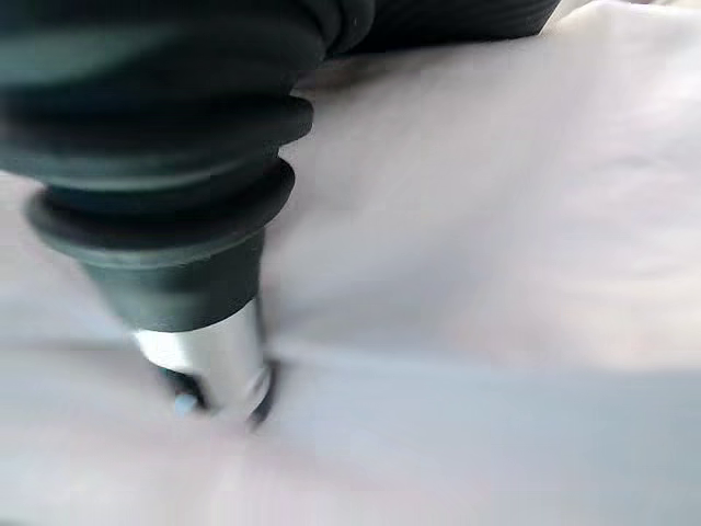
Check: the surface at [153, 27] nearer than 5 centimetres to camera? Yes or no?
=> No.
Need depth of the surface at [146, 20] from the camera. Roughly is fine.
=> Around 10 centimetres.
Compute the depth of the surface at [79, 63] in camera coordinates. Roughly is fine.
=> Around 10 centimetres.
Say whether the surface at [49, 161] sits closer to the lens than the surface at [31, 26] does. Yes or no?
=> No.
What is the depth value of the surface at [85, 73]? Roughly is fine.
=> Around 10 centimetres.
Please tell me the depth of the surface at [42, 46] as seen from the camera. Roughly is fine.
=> Around 9 centimetres.
